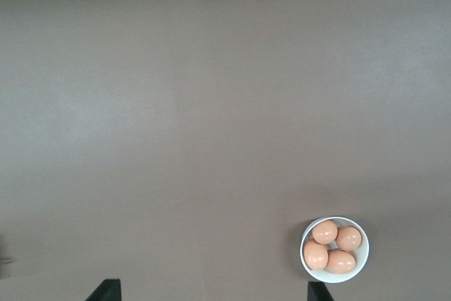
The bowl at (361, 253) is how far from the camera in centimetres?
55.4 cm

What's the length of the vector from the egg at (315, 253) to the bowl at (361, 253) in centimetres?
8.4 cm

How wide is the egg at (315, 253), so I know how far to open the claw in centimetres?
4.0 cm

